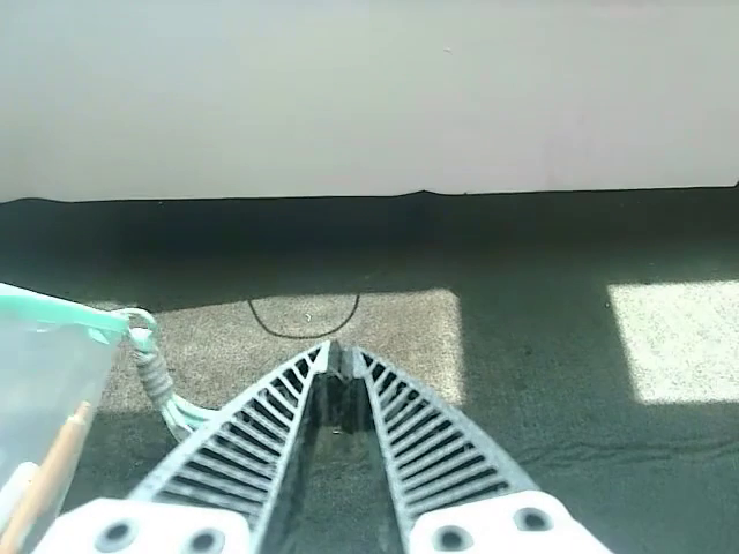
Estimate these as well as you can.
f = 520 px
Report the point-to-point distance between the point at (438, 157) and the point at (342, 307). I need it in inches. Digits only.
7.4
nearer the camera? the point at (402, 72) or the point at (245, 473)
point at (245, 473)
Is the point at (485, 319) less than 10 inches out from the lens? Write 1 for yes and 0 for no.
0
